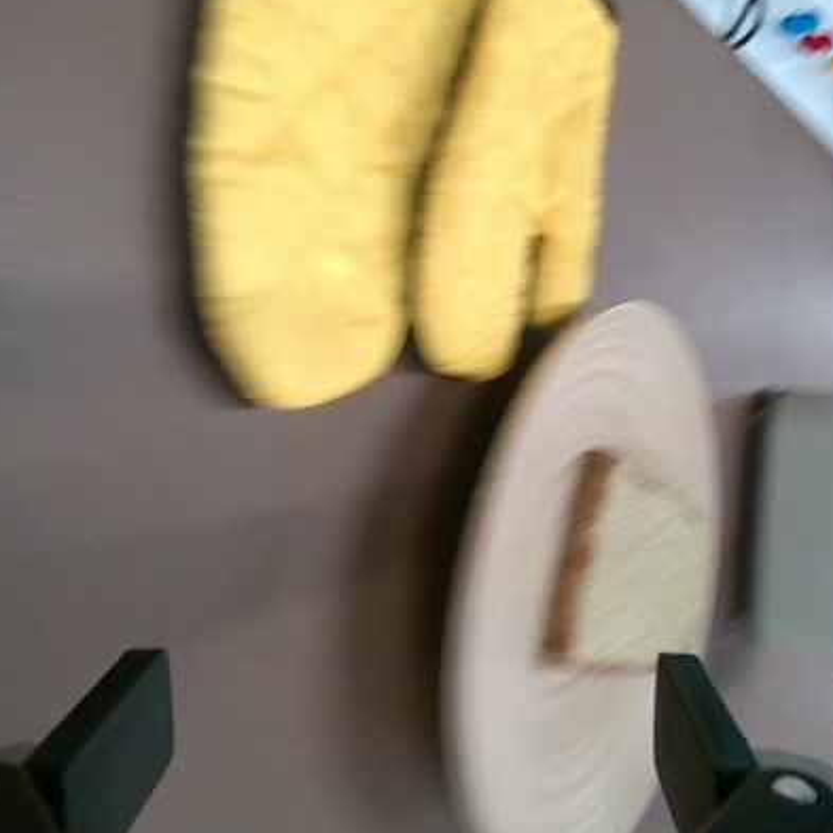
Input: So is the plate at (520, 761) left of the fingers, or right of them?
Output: Right.
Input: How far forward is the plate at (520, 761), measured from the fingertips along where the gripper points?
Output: About 24.0 centimetres.
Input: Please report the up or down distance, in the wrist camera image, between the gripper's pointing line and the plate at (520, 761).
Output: Down 14.8 centimetres.
